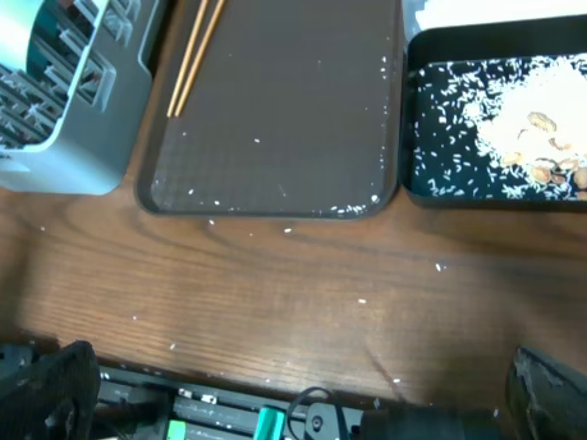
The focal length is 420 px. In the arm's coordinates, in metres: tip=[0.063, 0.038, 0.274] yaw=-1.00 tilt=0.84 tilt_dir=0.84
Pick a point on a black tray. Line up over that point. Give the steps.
Black tray: pixel (455, 177)
Spot straight below the gripper: (394, 387)
Offset right in the picture ≈ 0.070 m
Offset up in the picture ≈ 0.185 m
Picture right, in the arm's axes = (cos(yaw), sin(yaw)) = (cos(-1.00), sin(-1.00)) = (0.540, -0.841)
Picture up, in the arm's axes = (-sin(yaw), cos(yaw)) = (0.841, 0.540)
Move = offset right · picture right + offset up · picture up = 0.070 · (0.540, -0.841) + 0.185 · (0.841, 0.540) = (0.193, 0.041) m
New position = tip + move = (0.063, 0.038) + (0.193, 0.041) = (0.256, 0.079) m
Length of the move = √(0.193² + 0.041²) = 0.197 m
Lined up already (within 0.02 m)? 0.197 ≥ 0.02, so no
